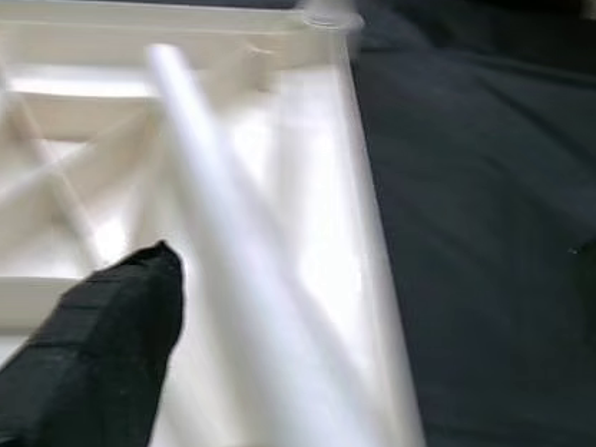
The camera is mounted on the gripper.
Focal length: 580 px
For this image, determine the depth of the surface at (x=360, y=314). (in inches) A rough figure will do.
9 inches

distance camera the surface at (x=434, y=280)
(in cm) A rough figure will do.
28 centimetres

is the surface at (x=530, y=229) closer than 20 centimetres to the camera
no

